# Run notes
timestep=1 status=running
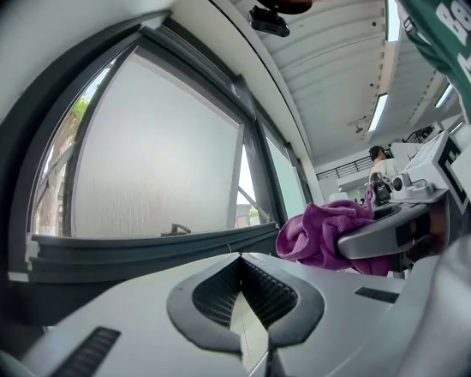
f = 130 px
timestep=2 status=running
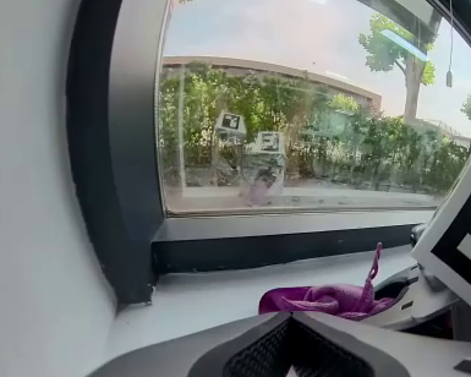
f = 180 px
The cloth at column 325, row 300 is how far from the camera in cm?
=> 12.6 centimetres
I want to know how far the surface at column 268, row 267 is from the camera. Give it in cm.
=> 24.5 centimetres
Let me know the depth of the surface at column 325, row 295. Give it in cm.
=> 13.0 centimetres
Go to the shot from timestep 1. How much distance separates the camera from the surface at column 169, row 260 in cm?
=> 19.5 centimetres
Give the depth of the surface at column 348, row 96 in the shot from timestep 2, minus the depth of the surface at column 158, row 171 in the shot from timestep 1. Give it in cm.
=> -17.4 centimetres
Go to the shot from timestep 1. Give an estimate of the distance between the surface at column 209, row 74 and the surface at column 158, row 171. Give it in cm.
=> 53.5 centimetres
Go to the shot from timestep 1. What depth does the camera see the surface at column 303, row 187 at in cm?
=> 224.4 centimetres
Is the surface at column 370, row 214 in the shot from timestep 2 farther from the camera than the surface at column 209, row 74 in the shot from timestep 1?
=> no
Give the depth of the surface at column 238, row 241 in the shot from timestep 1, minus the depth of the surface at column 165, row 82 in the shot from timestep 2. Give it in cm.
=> 8.4 centimetres
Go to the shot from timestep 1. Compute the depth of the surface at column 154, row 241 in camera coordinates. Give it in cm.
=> 18.7 centimetres
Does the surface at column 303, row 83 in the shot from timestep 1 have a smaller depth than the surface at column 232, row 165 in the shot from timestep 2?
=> no
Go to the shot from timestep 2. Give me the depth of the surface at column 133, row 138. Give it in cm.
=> 19.4 centimetres
